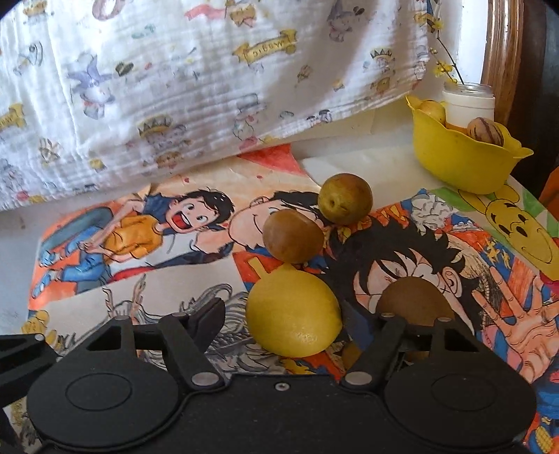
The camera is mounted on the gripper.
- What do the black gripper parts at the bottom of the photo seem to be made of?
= They seem to be made of black plastic or rubber.
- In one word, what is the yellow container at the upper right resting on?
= Cloth
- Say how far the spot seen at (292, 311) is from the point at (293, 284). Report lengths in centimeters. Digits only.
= 1.5
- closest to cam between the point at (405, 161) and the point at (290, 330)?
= point at (290, 330)
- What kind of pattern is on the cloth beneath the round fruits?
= colorful cartoon characters
